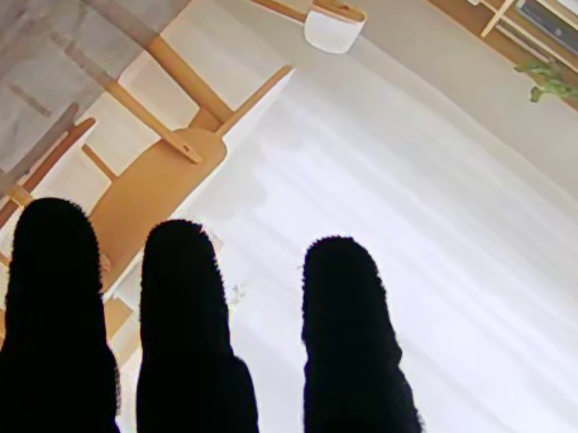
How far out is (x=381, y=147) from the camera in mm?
600

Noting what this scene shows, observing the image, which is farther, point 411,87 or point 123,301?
point 411,87

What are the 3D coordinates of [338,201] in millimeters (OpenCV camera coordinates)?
(40, -14, 587)

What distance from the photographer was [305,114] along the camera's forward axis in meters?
0.60

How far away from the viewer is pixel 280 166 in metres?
0.59

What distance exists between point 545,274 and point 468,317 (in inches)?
2.98

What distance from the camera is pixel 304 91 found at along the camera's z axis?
0.61 meters

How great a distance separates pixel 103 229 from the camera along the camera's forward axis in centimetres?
57.2

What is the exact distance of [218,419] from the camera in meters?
0.11

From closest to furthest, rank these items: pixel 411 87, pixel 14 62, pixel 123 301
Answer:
pixel 14 62 → pixel 123 301 → pixel 411 87

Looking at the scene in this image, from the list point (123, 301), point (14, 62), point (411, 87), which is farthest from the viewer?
point (411, 87)

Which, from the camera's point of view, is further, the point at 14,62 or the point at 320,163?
the point at 320,163

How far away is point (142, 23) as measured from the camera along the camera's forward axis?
20.62 inches

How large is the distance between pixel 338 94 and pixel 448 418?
280mm

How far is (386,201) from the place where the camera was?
0.59 m

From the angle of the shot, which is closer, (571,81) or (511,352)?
(511,352)

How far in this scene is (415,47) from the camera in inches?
24.49

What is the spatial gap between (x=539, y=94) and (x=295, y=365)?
0.32 metres

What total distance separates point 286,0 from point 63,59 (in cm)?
27.3

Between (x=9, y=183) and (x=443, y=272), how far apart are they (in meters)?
0.36

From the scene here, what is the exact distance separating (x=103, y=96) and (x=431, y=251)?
31.2 centimetres

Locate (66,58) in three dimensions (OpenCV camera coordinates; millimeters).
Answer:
(-141, -100, 419)

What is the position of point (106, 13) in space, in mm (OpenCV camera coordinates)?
(-115, -128, 417)
